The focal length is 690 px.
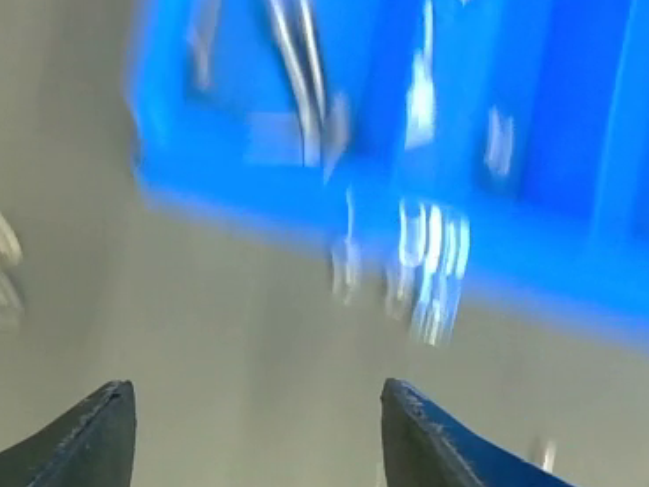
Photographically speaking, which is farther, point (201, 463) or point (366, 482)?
point (366, 482)

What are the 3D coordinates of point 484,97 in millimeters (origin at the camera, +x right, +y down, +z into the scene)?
(70, -64, 321)

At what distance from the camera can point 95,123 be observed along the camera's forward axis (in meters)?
0.270

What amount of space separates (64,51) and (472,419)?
0.757ft

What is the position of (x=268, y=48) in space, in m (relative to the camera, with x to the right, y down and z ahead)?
(-0.024, -0.080, 0.290)

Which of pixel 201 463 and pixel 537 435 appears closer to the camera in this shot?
pixel 201 463

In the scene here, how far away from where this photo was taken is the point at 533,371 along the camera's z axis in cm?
31.9

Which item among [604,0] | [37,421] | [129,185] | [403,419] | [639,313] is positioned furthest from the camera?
[639,313]

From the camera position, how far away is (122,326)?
0.863 feet

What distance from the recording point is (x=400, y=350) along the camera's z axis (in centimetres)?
29.9

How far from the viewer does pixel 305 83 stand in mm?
293

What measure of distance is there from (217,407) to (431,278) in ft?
0.358

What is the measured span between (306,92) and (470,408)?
0.154 meters

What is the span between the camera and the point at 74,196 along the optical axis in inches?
10.38

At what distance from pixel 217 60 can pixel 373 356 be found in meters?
0.139

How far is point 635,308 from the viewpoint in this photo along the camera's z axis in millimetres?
321

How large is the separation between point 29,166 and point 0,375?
0.081 meters

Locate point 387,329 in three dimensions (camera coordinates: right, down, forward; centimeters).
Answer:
(2.7, 3.8, 29.9)

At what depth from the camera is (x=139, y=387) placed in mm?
262

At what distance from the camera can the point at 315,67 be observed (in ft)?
0.969

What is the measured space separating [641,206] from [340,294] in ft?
0.505

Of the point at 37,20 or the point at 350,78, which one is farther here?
the point at 350,78

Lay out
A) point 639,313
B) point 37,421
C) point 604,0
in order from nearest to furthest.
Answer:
point 37,421 < point 604,0 < point 639,313
